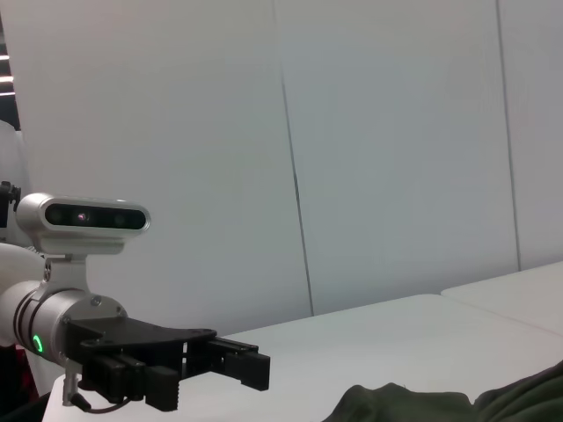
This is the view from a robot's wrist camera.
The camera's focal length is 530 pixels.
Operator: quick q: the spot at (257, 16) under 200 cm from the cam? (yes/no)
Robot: yes
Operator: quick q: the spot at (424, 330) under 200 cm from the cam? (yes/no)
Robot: yes
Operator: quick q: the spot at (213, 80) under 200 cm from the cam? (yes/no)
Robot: yes
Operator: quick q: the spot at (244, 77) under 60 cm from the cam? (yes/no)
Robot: no
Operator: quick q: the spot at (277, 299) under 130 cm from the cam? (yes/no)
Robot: yes
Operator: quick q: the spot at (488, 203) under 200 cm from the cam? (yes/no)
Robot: yes
